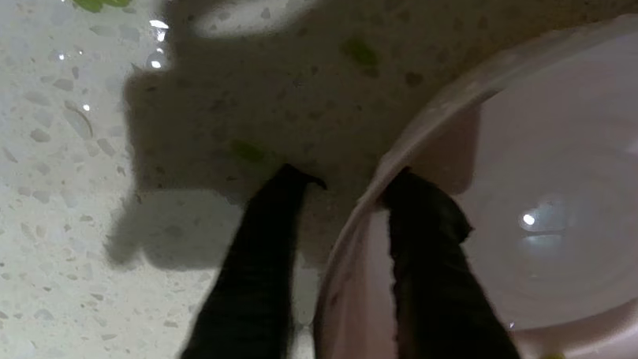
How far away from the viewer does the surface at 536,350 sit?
roughly 15.9 centimeters
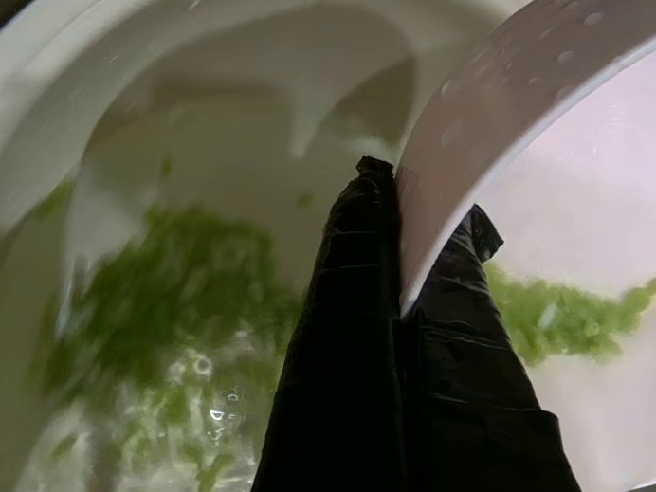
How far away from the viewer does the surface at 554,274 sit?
roughly 16.4 centimeters
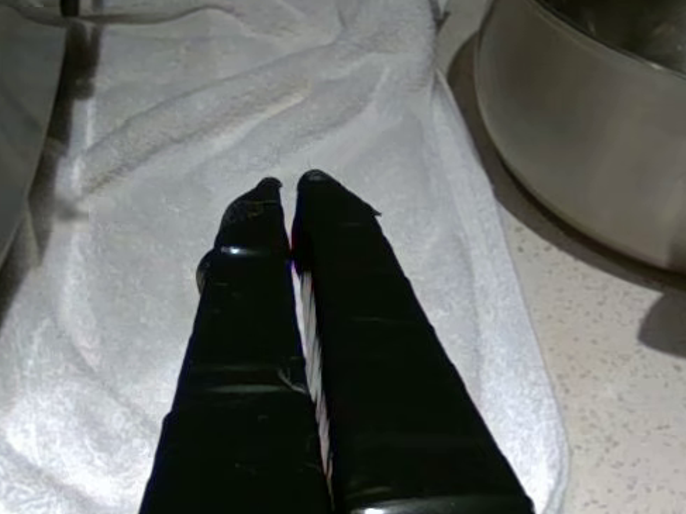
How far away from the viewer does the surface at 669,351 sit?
roughly 40.5 centimeters
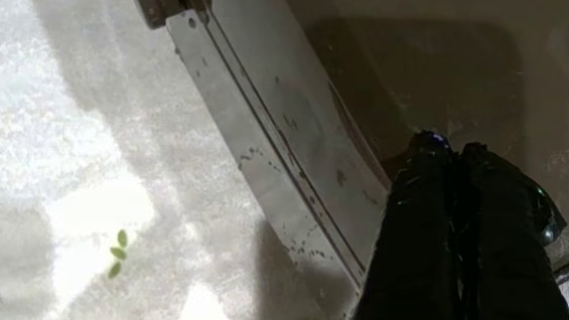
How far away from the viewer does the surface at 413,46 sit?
roughly 14.0 centimeters
